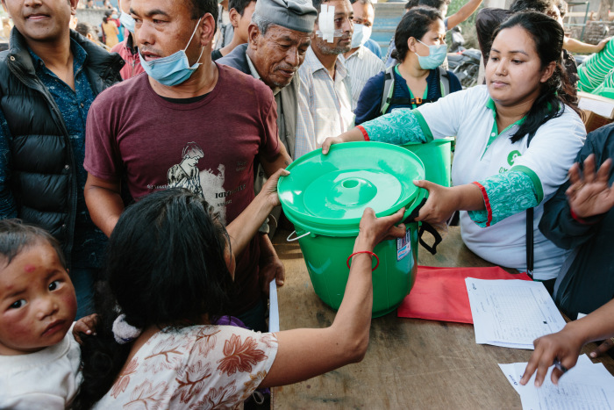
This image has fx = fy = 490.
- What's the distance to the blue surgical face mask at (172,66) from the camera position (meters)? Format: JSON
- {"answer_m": 1.169}
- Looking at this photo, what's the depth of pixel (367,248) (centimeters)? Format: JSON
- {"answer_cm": 96.1}
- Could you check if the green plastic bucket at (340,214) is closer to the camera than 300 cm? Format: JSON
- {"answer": true}
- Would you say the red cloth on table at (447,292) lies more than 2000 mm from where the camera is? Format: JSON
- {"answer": false}
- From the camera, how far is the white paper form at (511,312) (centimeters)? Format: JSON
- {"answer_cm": 115.2}
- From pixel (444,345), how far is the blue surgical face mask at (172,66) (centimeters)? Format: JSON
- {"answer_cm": 89.3}
